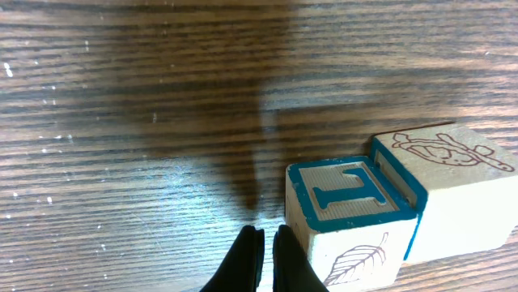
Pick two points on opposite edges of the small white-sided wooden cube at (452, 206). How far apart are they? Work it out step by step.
Physical span ≈ 4.0 cm
Endpoints: (438, 126), (461, 253)
Apparent span = √((461 − 438)² + (253 − 126)²) = 129 px
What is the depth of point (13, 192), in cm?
8.4
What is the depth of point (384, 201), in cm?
7.4
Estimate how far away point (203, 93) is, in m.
0.074
